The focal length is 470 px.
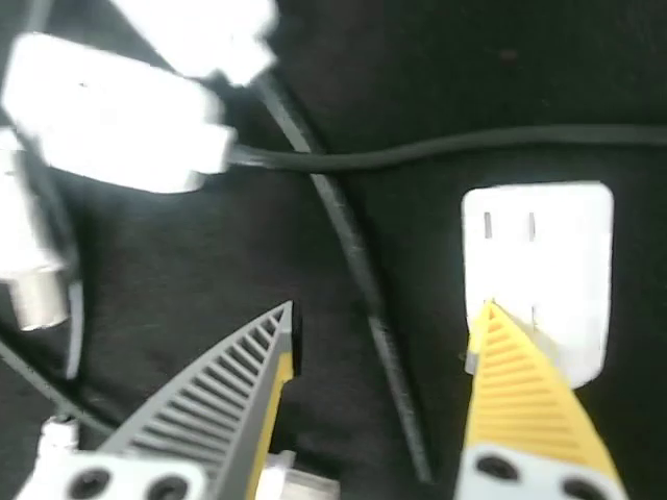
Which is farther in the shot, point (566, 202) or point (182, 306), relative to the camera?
point (182, 306)

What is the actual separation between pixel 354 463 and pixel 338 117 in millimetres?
105

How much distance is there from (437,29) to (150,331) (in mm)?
122

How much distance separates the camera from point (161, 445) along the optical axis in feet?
0.265

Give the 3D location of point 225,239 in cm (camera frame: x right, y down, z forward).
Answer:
(-2.9, -0.2, 14.2)

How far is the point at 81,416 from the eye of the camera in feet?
0.488

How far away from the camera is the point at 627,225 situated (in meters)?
0.136

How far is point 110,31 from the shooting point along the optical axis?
13.6 cm

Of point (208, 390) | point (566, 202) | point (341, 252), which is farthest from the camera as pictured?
point (341, 252)

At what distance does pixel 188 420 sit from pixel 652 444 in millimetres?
140

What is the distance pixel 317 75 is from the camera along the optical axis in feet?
0.443

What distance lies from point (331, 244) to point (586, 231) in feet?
0.218

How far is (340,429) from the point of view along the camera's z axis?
0.481 ft

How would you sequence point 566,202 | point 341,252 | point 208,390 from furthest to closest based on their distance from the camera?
point 341,252
point 566,202
point 208,390

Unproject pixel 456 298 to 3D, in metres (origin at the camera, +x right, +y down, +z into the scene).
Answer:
(0.040, 0.016, 0.140)

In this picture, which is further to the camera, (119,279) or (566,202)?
(119,279)

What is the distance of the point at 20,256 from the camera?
12.5cm

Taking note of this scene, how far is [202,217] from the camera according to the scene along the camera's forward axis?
0.141m

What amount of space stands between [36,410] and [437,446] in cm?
12.6

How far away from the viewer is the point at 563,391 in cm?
9.2

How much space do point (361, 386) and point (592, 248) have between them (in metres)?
0.075

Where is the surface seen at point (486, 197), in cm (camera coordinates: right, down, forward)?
(4.4, -1.3, 12.6)

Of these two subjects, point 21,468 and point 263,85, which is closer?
point 263,85
